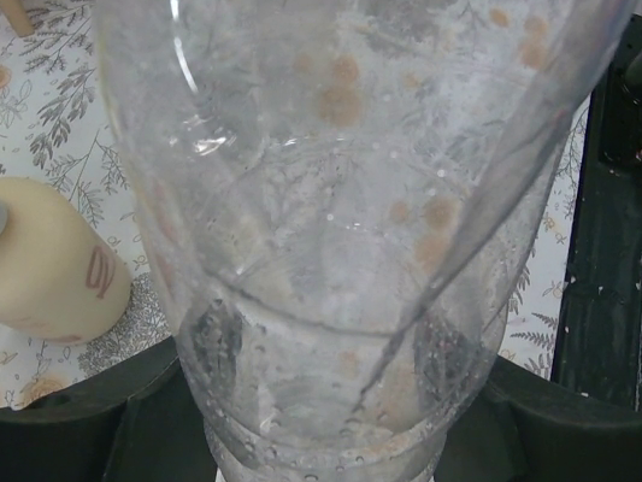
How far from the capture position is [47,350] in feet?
1.097

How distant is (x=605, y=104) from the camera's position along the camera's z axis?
0.460 metres

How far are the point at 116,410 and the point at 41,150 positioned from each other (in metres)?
0.394

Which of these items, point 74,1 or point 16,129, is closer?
point 16,129

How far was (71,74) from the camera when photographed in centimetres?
42.4

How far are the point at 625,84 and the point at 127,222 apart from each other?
1.575ft

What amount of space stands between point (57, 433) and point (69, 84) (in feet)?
1.455

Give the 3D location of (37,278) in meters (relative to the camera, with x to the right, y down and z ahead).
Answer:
(-0.144, 0.019, 0.239)

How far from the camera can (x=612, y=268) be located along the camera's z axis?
1.315 feet

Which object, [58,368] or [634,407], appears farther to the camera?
[634,407]

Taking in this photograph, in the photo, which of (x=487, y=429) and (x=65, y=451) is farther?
(x=487, y=429)

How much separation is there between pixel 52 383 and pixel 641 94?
0.565 m

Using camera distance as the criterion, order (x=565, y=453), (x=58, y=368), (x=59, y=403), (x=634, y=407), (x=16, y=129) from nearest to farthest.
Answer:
(x=565, y=453) < (x=59, y=403) < (x=58, y=368) < (x=634, y=407) < (x=16, y=129)

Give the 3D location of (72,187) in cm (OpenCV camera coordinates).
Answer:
(-20.0, -4.3, 38.3)

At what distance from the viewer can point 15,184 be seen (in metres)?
0.250

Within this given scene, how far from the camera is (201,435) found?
10.6cm

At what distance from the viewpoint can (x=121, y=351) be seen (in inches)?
13.31

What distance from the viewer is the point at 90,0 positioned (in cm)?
45.7

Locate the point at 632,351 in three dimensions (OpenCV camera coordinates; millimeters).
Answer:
(254, 89, 374)

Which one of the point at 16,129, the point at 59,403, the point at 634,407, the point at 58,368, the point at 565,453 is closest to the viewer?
the point at 565,453

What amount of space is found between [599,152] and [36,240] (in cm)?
46.4

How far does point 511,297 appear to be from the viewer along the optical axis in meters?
0.380

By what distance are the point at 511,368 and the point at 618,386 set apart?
0.345 meters
